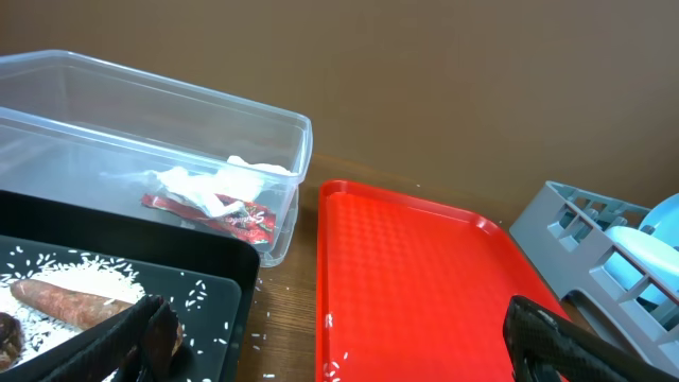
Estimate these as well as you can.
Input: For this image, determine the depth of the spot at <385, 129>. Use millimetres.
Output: 607 millimetres.
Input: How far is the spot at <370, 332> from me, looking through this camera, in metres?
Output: Maybe 0.313 metres.
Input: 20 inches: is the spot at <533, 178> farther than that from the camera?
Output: Yes.
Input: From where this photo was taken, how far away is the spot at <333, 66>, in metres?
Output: 0.552 metres from the camera.
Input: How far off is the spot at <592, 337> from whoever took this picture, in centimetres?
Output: Somewhere near 6.9 centimetres.
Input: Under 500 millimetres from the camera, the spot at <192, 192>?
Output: Yes.
